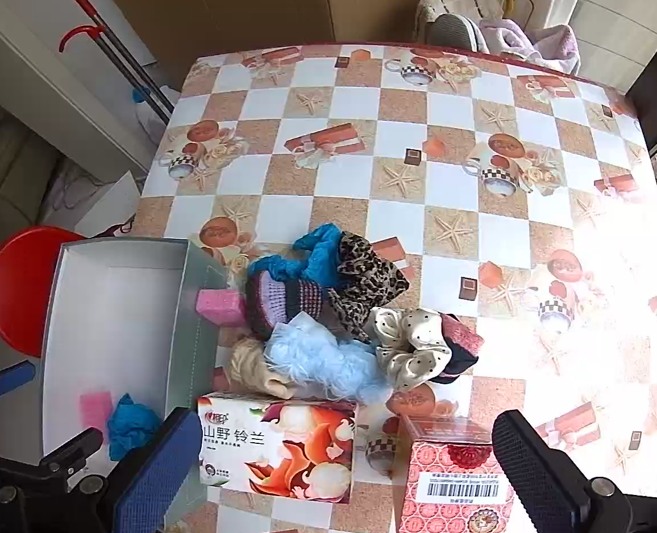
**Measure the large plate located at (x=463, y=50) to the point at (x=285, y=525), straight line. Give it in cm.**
No large plate in view.

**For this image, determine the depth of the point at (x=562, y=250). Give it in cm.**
36.1 cm.

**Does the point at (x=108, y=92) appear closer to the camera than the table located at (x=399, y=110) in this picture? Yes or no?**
No.

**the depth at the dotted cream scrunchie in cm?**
32.3 cm.

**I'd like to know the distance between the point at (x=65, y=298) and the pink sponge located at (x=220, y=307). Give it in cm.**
23.0 cm.

